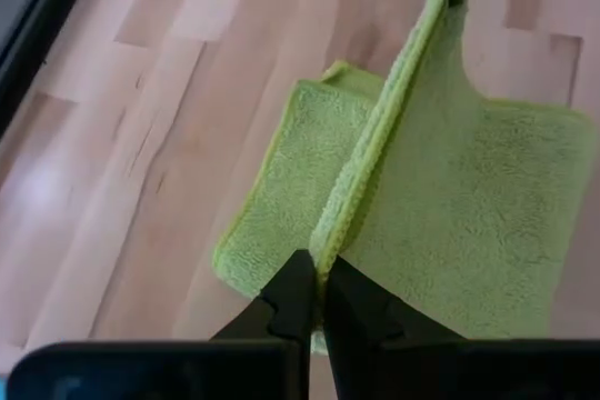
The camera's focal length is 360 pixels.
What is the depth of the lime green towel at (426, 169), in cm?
18.5
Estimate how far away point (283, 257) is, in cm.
19.3
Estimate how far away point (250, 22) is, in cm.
25.4
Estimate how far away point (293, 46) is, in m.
0.24
